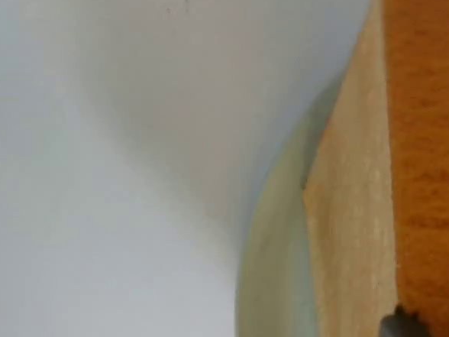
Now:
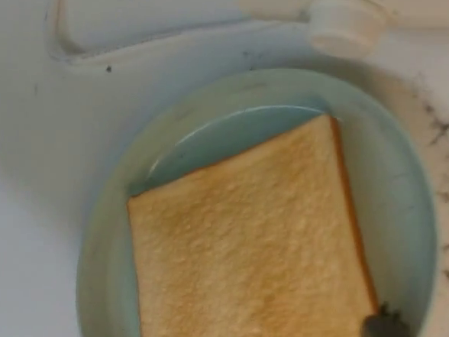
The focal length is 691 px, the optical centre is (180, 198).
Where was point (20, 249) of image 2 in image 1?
[159, 221]
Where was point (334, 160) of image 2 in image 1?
out of view
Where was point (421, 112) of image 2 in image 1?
out of view
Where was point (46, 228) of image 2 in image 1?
[195, 196]
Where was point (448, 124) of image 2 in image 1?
out of view
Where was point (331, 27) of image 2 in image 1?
out of view
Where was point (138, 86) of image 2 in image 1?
out of view
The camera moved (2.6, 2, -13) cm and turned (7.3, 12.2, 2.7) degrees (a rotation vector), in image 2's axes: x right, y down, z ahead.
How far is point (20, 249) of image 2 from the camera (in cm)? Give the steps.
Match in image 1: (159, 221)
Lens distortion: small
Corrected for the turn = (159, 221) rotated by (-7.3, -12.2, -2.7) degrees = (10, 317)
Disparity in y = 317 - 249 = 68 px
Pixels from centre = 317 - 198 = 119 px
Depth = (focal length · move down - pixels from centre · move ahead) / disparity = (691 · 2 - 119 · (-13)) / 68 = (1382 - (-1547)) / 68 = 2929 / 68 = 43.1 cm
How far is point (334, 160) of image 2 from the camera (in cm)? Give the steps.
Match in image 1: out of view, so can't triangulate
Depth ≈ 31.2 cm
